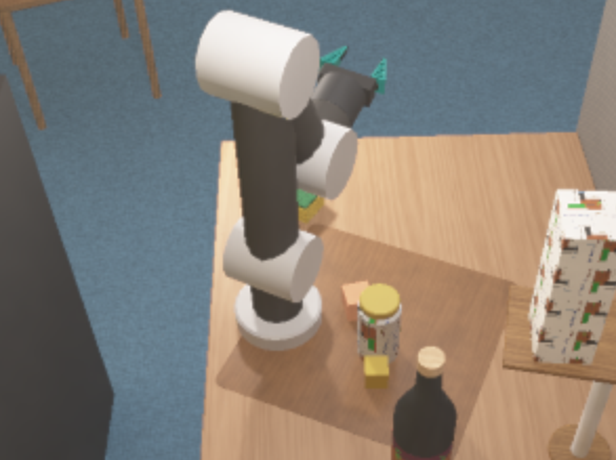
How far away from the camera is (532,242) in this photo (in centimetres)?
152.4

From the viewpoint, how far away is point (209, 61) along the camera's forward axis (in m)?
1.069

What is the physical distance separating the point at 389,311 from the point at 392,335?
0.051 metres

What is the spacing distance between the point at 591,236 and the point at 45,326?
1196 mm

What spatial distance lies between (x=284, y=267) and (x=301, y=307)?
14.1 centimetres

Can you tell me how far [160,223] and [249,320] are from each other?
1.399 metres

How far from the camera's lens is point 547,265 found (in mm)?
972

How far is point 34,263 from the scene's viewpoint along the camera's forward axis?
1.737 metres

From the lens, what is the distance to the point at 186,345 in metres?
2.424

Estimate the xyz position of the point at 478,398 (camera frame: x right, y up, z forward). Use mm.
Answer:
(247, -244, 1315)

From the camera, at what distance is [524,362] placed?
3.408 ft

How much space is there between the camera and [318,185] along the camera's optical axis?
122.8cm

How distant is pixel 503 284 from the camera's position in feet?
4.796

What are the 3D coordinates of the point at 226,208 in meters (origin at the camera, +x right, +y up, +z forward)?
(-0.140, 0.036, 1.604)

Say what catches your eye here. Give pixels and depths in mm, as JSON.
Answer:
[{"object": "bottle", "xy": [423, 440], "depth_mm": 1058}, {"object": "jar", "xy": [379, 322], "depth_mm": 1282}, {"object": "box", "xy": [579, 276], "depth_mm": 926}]
